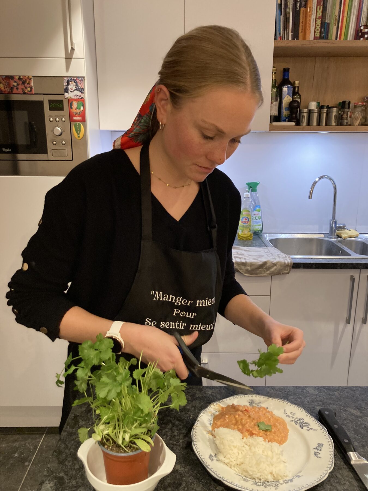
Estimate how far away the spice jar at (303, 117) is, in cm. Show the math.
Endpoints: (304, 108), (303, 126)
Real span: about 9.7 cm
Span in pixels = sqrt((304 - 303)^2 + (126 - 108)^2) = 18 px
Focal length: about 390 px
Distance = focal length * real span / span in pixels = 390 * 9.7 / 18 = 210.2 cm
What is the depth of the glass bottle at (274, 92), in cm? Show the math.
Endpoints: (275, 67), (272, 123)
Real span: about 30.7 cm
Span in pixels = sqrt((275 - 272)^2 + (123 - 67)^2) = 56 px
Distance = focal length * real span / span in pixels = 390 * 30.7 / 56 = 213.8 cm
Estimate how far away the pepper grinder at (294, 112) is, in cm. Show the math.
Endpoints: (296, 99), (295, 125)
Real span: about 13.9 cm
Span in pixels = sqrt((296 - 295)^2 + (125 - 99)^2) = 26 px
Distance = focal length * real span / span in pixels = 390 * 13.9 / 26 = 208.5 cm
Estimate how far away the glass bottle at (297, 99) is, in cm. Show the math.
Endpoints: (297, 80), (296, 123)
Real span: about 24.2 cm
Span in pixels = sqrt((297 - 296)^2 + (123 - 80)^2) = 43 px
Distance = focal length * real span / span in pixels = 390 * 24.2 / 43 = 219.5 cm
